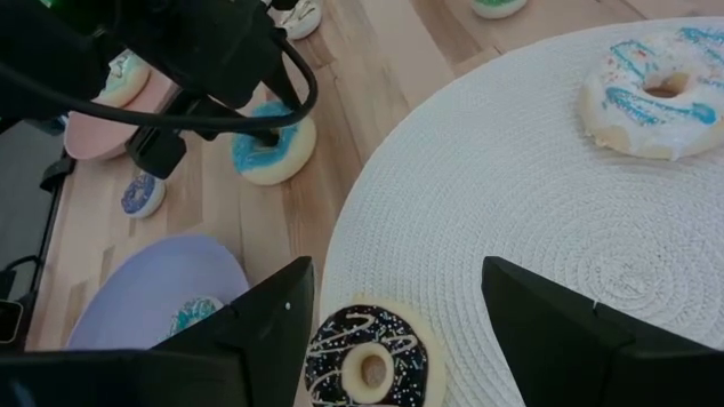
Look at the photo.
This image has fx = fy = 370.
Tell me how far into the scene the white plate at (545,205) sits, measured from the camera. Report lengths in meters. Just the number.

0.230

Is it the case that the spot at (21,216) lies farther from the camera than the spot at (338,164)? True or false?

true

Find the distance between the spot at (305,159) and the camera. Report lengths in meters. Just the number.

0.326

